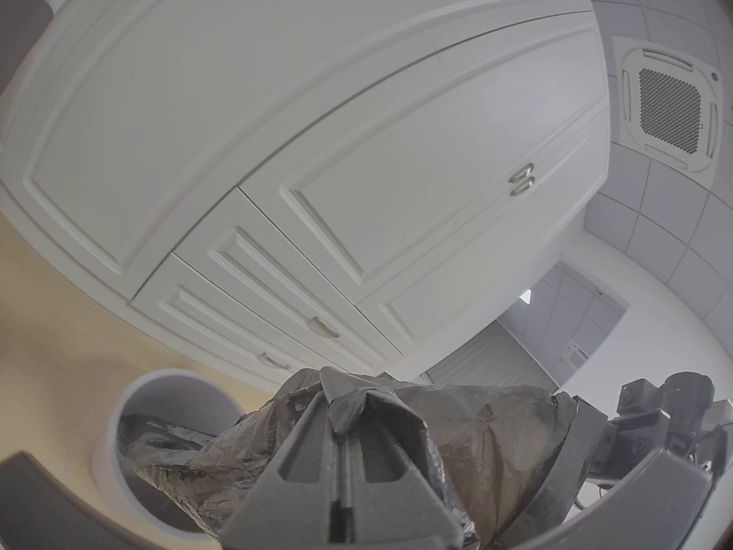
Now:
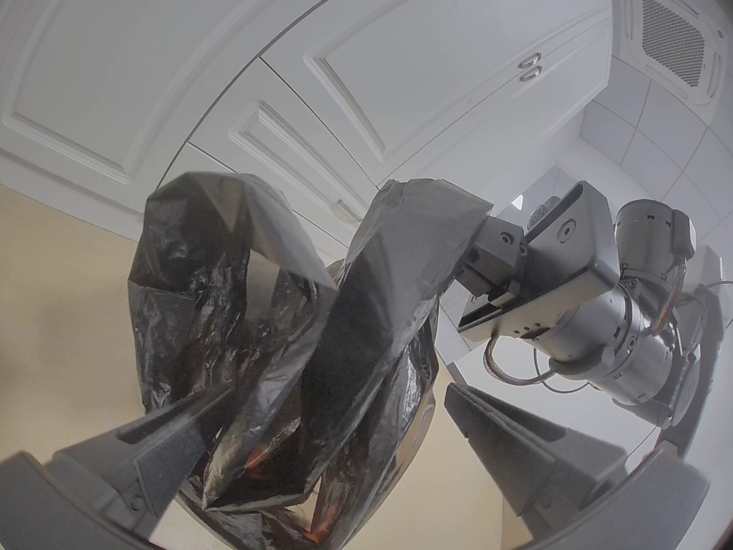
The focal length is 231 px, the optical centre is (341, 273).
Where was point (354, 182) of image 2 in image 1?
[329, 301]
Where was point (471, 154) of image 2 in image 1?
[459, 272]
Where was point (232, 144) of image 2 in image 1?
[212, 260]
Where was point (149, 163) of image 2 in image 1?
[138, 262]
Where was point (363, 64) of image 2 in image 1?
[339, 195]
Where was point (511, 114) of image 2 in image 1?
[503, 229]
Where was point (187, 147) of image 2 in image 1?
[172, 256]
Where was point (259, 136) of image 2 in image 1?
[236, 257]
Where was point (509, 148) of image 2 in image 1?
[501, 261]
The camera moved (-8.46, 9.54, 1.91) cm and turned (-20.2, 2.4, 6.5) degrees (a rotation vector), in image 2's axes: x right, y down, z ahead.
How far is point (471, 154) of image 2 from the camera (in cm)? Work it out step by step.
In image 1: (459, 272)
Lens distortion: too large to triangulate
Depth: about 61.0 cm
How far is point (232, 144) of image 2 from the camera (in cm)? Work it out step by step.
In image 1: (212, 260)
Lens distortion: too large to triangulate
Depth: about 35.9 cm
